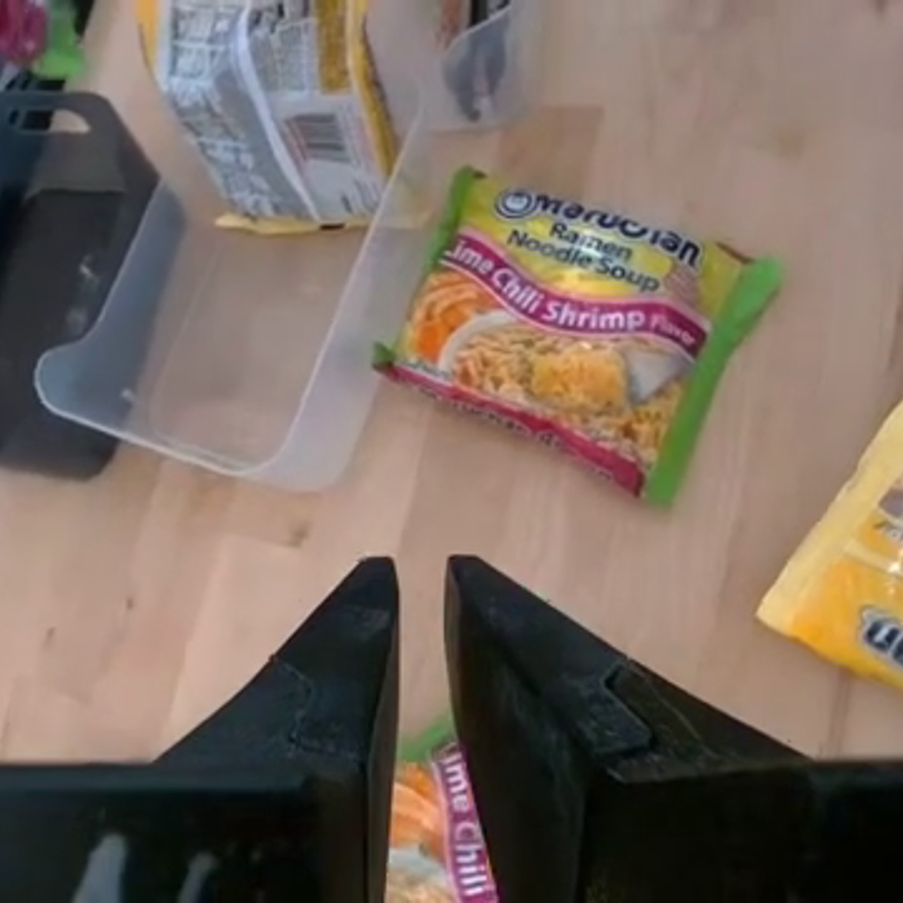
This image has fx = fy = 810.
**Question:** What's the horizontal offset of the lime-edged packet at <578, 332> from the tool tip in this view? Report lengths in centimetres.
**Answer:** About 8.4 cm to the right, I think.

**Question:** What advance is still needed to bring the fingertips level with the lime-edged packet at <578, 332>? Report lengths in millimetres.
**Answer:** I'd say 245 mm.

